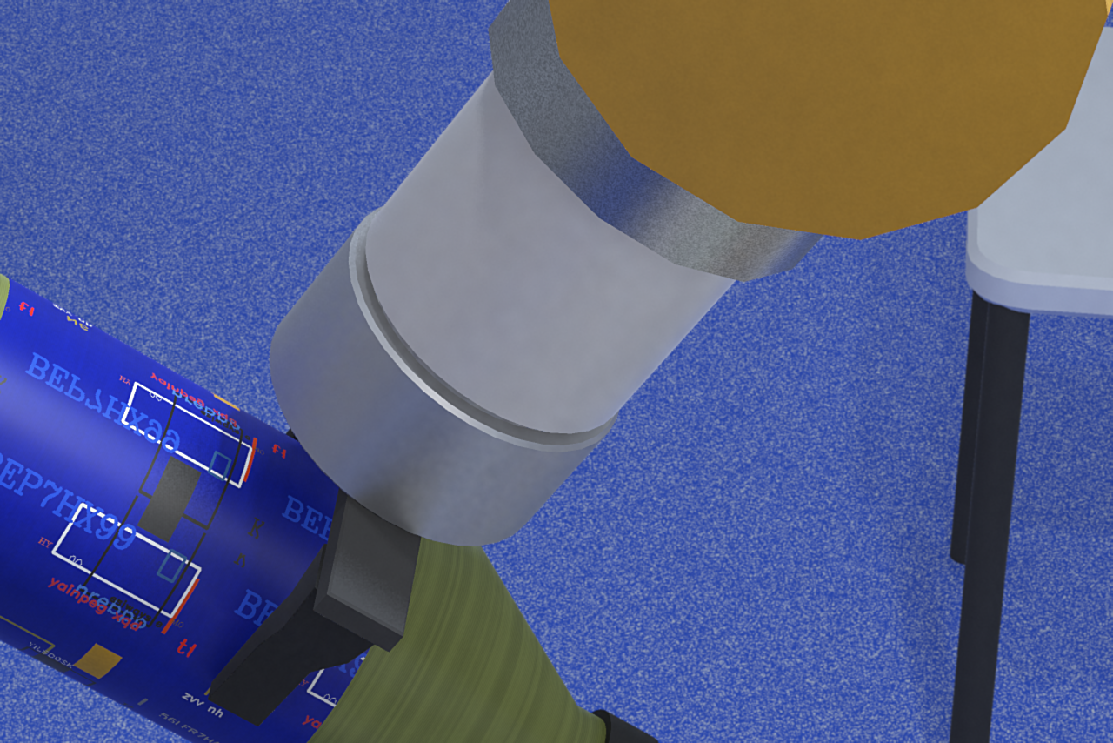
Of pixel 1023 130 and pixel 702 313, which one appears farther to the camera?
pixel 702 313

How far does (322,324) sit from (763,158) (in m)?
0.119

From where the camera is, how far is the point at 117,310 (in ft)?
10.745

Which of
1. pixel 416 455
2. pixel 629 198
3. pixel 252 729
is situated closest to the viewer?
pixel 629 198

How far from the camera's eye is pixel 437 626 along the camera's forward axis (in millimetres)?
750

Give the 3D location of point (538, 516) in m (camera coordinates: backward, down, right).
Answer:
(-2.981, 0.118, -0.014)

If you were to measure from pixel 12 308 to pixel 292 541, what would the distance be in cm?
7.3

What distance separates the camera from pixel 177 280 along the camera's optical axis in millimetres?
3327

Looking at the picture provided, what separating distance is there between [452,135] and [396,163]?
9.406 feet

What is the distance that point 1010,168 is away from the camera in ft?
2.015

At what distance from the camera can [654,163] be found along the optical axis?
24.86 inches

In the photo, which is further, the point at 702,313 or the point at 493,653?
the point at 493,653

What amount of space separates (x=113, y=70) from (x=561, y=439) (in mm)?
3068

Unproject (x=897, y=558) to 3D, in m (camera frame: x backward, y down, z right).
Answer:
(-2.937, 0.149, 0.273)

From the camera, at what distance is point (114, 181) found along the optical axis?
3502mm

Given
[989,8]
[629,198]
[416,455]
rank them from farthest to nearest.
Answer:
[416,455], [629,198], [989,8]

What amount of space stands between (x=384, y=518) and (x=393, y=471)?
0.012 m

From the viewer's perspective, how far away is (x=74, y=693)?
274.3 centimetres

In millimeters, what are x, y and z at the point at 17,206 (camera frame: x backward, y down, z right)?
(-3451, -155, -507)

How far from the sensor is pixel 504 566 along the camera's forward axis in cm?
291.3

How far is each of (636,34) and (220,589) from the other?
0.563 ft

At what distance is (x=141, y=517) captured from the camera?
728mm
